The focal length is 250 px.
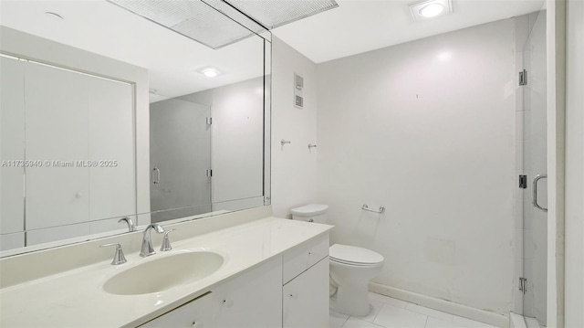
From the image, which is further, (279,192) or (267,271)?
(279,192)

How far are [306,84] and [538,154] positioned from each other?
185cm

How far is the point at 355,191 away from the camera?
2.47 meters

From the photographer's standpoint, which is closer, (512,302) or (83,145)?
(83,145)

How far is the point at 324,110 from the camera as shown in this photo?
8.76ft

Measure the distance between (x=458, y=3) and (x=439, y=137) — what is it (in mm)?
950

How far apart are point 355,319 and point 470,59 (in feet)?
7.25

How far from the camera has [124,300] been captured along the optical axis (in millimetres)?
777

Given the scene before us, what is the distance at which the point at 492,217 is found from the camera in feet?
6.28

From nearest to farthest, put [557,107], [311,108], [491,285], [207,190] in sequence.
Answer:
[557,107], [207,190], [491,285], [311,108]

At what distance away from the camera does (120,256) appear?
3.47 ft

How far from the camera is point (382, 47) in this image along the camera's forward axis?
232cm

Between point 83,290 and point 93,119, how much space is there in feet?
2.25

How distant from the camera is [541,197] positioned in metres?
1.47

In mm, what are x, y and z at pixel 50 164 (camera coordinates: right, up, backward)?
(-938, -4, -986)

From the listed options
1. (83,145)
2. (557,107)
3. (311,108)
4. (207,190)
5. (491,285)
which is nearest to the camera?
(557,107)

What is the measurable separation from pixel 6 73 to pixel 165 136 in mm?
588

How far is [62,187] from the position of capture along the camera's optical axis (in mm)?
1020

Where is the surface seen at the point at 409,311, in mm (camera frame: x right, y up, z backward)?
(960, -1203, -2078)

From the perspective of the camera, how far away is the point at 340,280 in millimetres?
2020

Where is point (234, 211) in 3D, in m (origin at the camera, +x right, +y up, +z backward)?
(-0.40, -0.32, -1.73)

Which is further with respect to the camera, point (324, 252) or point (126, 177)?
point (324, 252)

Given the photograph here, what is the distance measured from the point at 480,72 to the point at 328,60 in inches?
52.0
